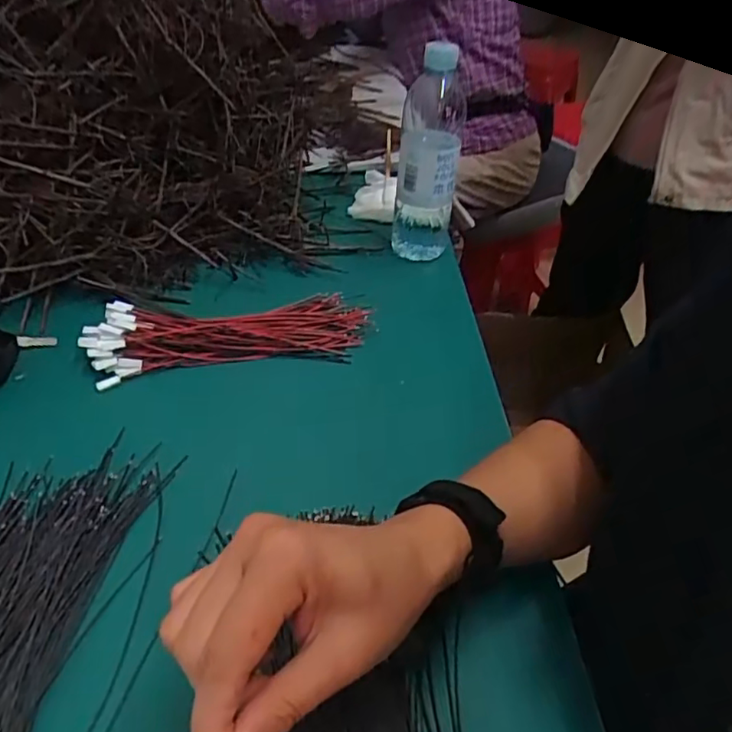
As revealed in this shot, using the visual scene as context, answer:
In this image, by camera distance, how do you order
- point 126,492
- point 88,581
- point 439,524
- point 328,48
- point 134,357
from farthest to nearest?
point 328,48 > point 134,357 > point 126,492 > point 88,581 > point 439,524

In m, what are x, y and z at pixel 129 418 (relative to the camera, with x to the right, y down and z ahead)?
(-0.192, 0.043, 0.490)

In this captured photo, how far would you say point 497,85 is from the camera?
139.0 centimetres

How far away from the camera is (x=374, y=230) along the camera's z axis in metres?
0.777

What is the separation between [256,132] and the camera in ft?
2.553

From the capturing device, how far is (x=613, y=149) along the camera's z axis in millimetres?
934

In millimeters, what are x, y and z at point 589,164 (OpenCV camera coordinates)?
(353, -319, 956)

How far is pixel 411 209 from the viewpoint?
0.665 metres

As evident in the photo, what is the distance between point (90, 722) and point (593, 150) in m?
0.961

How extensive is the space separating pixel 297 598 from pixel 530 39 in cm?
154.1

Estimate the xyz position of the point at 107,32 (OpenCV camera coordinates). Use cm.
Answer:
(-28.0, -36.2, 65.5)

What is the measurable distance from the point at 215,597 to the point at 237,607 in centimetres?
1.4

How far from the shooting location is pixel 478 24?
51.62 inches

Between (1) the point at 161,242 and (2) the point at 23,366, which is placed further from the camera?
(1) the point at 161,242

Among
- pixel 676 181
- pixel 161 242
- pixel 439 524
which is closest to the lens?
pixel 439 524

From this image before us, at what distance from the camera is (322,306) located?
24.00 inches

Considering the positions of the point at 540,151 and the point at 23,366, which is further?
the point at 540,151

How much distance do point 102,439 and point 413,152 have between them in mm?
418

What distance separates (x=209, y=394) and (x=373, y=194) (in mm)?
448

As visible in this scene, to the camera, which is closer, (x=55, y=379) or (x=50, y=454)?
(x=50, y=454)

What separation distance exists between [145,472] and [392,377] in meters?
0.229

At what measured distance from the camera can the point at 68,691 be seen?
0.335m

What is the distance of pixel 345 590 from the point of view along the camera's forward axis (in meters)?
0.240
